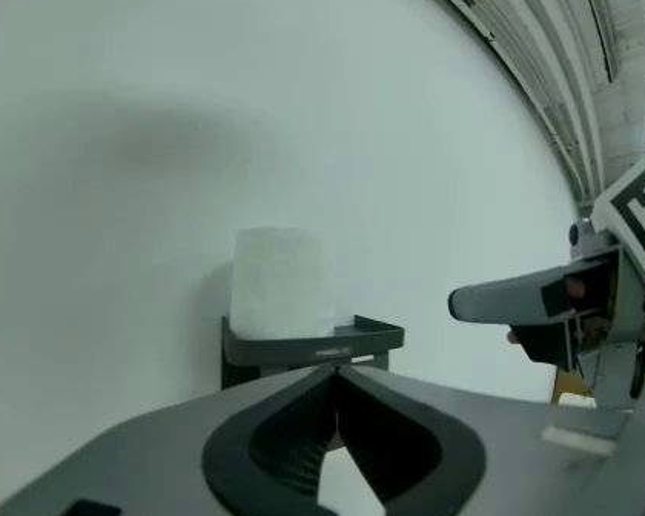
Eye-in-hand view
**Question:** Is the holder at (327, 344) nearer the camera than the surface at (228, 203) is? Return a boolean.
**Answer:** True

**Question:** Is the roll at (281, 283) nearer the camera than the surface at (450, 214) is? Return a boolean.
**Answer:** True

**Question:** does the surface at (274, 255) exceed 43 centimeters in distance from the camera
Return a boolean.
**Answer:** False

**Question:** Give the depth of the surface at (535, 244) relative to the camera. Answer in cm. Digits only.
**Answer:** 74.2

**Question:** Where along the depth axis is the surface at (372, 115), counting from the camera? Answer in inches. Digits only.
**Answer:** 14.1

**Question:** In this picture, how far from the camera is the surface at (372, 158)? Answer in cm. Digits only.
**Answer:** 34.8

